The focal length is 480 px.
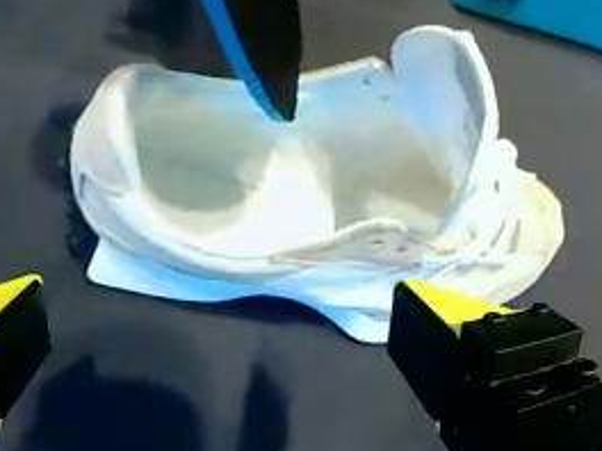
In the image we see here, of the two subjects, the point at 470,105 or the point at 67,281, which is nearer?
the point at 470,105

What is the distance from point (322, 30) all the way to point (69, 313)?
26.3 cm

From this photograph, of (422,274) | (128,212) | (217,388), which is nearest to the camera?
(128,212)

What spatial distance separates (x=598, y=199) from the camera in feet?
1.227

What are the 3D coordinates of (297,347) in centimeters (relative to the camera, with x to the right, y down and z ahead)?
(0.0, 6.9, 26.5)

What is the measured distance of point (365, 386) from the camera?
0.269m

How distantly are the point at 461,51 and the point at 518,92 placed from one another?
28.0cm

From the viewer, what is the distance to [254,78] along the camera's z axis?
0.429 feet

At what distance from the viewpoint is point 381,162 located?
0.224 metres

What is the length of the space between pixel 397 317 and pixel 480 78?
80 mm

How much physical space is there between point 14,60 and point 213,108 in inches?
6.50

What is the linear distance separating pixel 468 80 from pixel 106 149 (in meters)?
0.127

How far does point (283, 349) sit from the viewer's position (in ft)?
0.861

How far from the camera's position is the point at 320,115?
8.61 inches

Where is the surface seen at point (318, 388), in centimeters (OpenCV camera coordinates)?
(1.2, 9.3, 26.1)

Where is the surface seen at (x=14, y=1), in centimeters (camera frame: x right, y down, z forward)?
(-20.5, -15.5, 27.2)

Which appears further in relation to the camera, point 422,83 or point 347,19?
point 347,19

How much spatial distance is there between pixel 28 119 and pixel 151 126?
11.7cm

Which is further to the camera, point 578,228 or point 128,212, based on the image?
point 578,228

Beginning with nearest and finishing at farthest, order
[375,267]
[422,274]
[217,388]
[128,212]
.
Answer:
[128,212] → [375,267] → [422,274] → [217,388]

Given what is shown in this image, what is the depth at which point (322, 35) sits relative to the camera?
338 mm

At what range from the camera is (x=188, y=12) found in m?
0.310

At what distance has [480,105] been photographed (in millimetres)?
146
